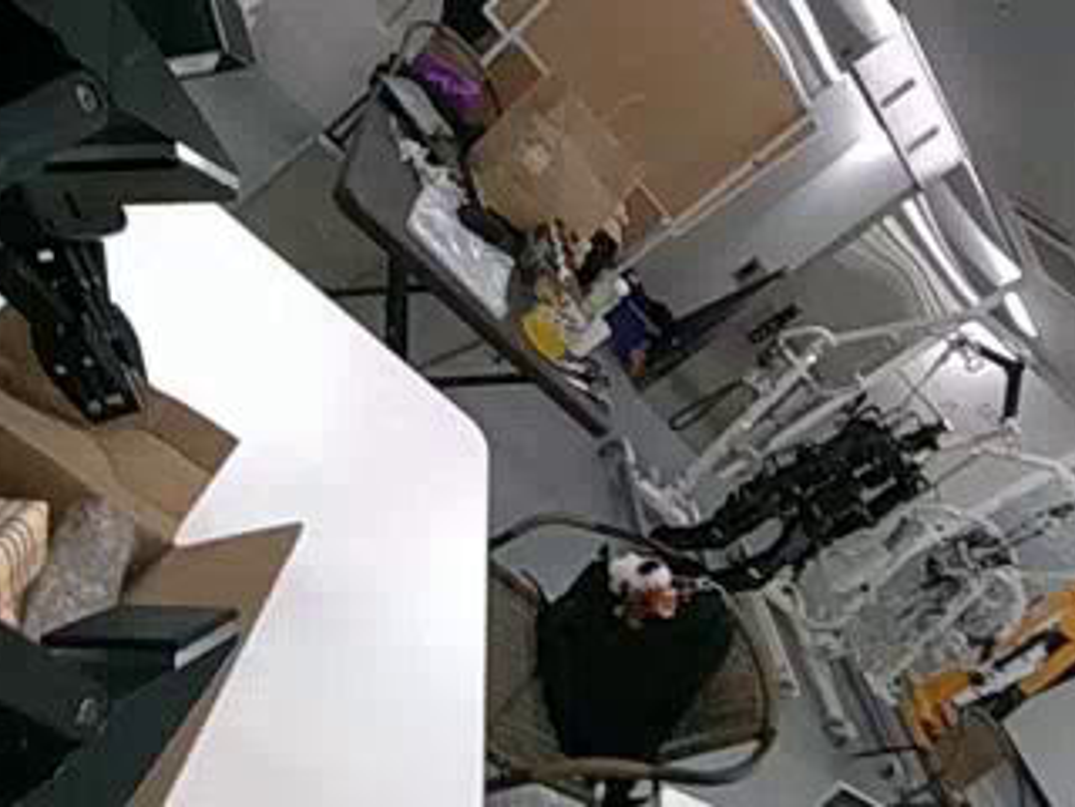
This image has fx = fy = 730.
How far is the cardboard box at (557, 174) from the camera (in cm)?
185.2
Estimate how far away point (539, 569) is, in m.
2.628
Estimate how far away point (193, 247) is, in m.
0.698
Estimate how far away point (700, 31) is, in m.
3.231
